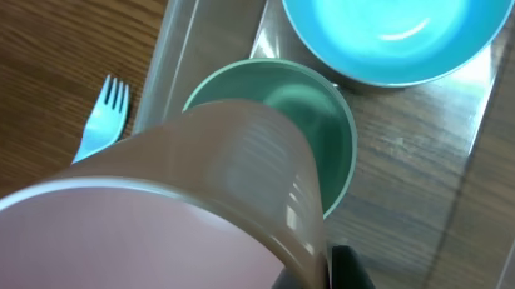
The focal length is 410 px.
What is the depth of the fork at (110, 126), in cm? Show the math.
Real size ≈ 2.5 cm
Edges: (89, 118), (122, 132)
Apparent size = √((122 - 89)² + (132 - 118)²) = 36 px
Depth = focal length × real size / apparent size = 410 × 2.5 / 36 = 28.5 cm
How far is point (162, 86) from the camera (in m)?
0.187
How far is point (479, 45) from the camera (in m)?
0.204
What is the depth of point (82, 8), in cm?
28.8
